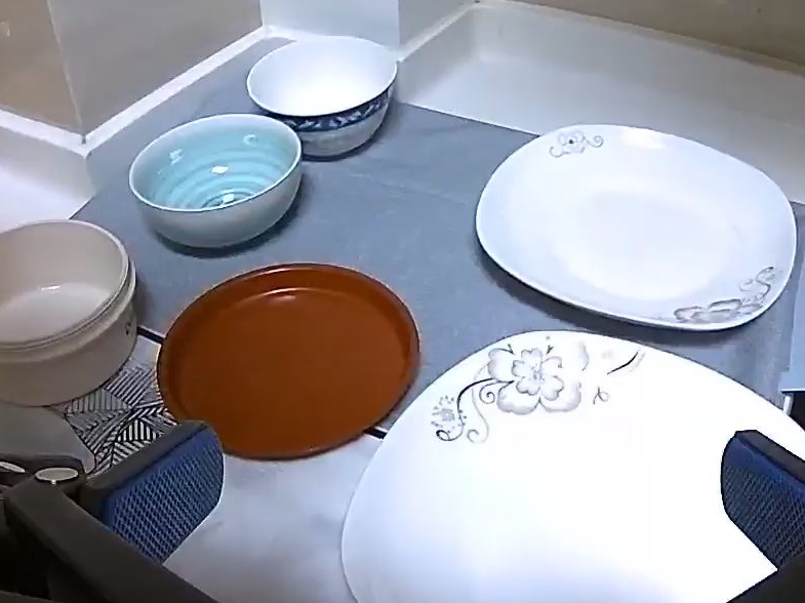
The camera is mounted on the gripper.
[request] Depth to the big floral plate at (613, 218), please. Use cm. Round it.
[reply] 51 centimetres
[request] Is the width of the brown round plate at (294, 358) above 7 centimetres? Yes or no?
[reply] yes
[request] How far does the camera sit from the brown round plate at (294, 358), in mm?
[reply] 421 millimetres
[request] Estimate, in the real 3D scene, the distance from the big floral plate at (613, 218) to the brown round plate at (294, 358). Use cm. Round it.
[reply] 23 centimetres
